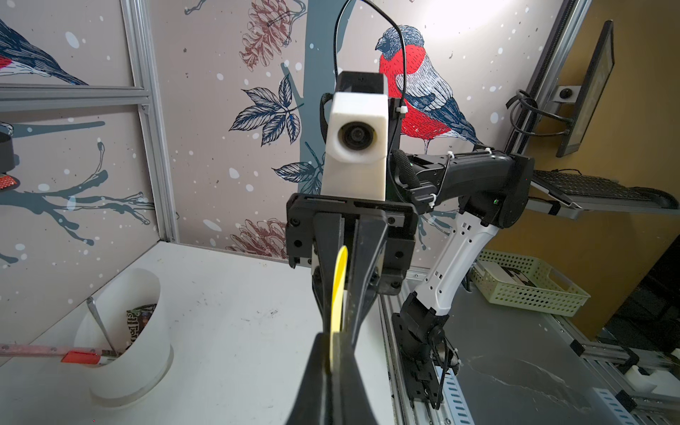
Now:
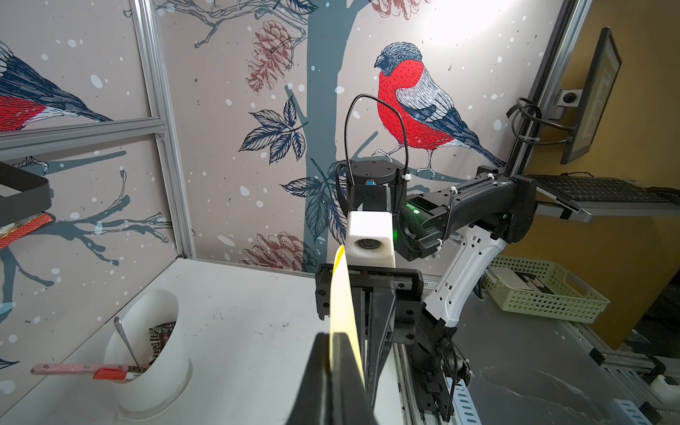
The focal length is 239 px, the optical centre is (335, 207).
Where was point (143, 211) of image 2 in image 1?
[122, 190]
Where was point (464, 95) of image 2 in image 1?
[463, 86]
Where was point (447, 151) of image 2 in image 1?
[444, 142]
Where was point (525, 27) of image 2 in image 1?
[527, 19]
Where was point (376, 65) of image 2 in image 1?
[377, 47]
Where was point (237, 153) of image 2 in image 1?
[227, 132]
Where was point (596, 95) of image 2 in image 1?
[592, 91]
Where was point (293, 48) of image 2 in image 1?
[292, 22]
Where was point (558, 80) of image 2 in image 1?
[555, 76]
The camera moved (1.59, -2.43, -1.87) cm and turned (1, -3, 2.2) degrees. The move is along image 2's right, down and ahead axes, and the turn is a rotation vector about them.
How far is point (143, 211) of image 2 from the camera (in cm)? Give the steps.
Same point in image 1: (122, 190)
Lens distortion: small
Without the rotation = (122, 190) rotated by (-1, 3, -2.2) degrees = (143, 202)
Disparity in y = 202 - 211 = -9 px, too small to triangulate
Depth ≈ 72.5 cm
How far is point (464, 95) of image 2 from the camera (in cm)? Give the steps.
Same point in image 1: (463, 86)
Lens distortion: small, but non-square pixels can throw off triangulation
Depth ≈ 63.7 cm
